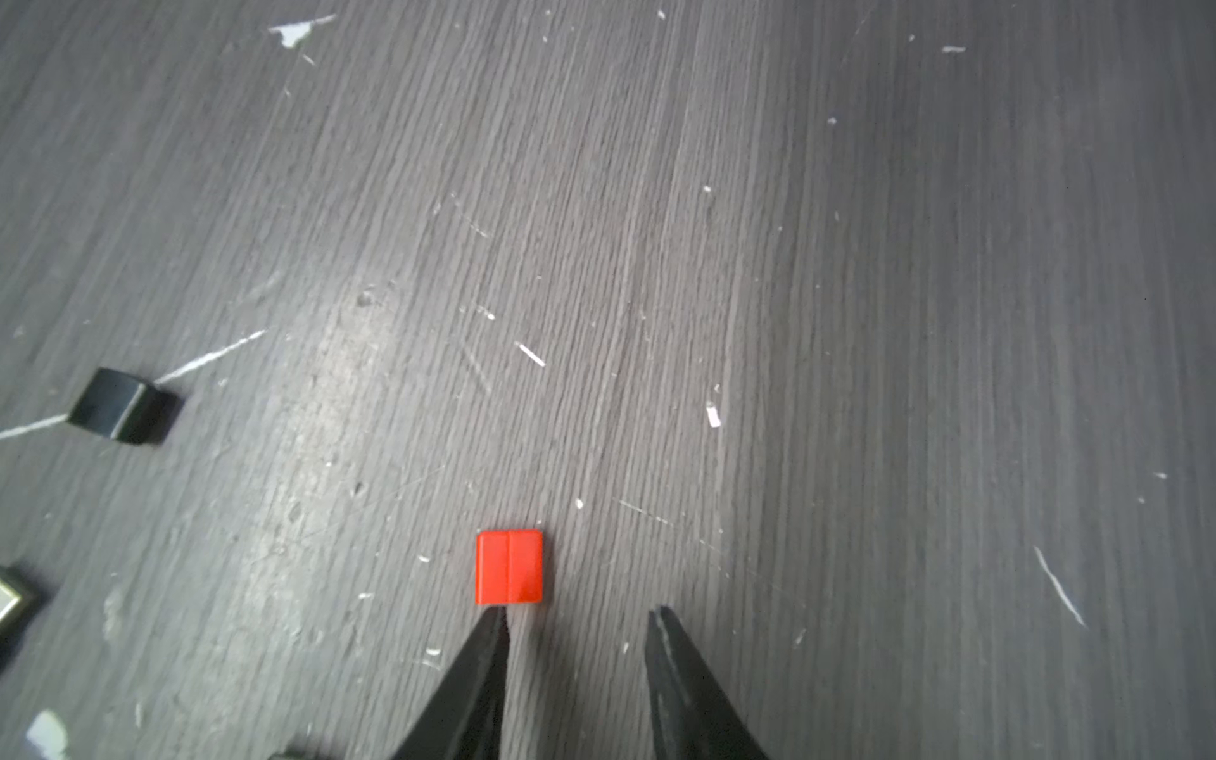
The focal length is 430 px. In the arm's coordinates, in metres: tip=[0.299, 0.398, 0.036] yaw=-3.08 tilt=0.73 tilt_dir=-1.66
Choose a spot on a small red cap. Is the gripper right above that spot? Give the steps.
Small red cap: pixel (508, 567)
Going straight down, the gripper lands at: (578, 606)
Error right in the image ≈ -0.019 m
Error up in the image ≈ 0.009 m
Image right, in the arm's axes = (cos(yaw), sin(yaw)) = (cos(-3.08), sin(-3.08)) = (-0.998, -0.062)
Image up, in the arm's axes = (-sin(yaw), cos(yaw)) = (0.062, -0.998)
Move = error right × image right + error up × image up = -0.019 × (-0.998, -0.062) + 0.009 × (0.062, -0.998) = (0.020, -0.008) m
Goal = tip + move = (0.299, 0.398) + (0.020, -0.008) = (0.319, 0.390) m
Distance to move = √(0.020² + (-0.008)²) = 0.022 m
Lined up (within 0.02 m)? 0.022 ≥ 0.02, so no
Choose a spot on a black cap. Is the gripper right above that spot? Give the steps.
Black cap: pixel (122, 415)
Going straight down, the gripper lands at: (578, 606)
Error right in the image ≈ -0.117 m
Error up in the image ≈ 0.043 m
Image right, in the arm's axes = (cos(yaw), sin(yaw)) = (cos(-3.08), sin(-3.08)) = (-0.998, -0.062)
Image up, in the arm's axes = (-sin(yaw), cos(yaw)) = (0.062, -0.998)
Move = error right × image right + error up × image up = -0.117 × (-0.998, -0.062) + 0.043 × (0.062, -0.998) = (0.119, -0.036) m
Goal = tip + move = (0.299, 0.398) + (0.119, -0.036) = (0.418, 0.362) m
Distance to move = √(0.119² + (-0.036)²) = 0.124 m
Lined up (within 0.02 m)? 0.124 ≥ 0.02, so no
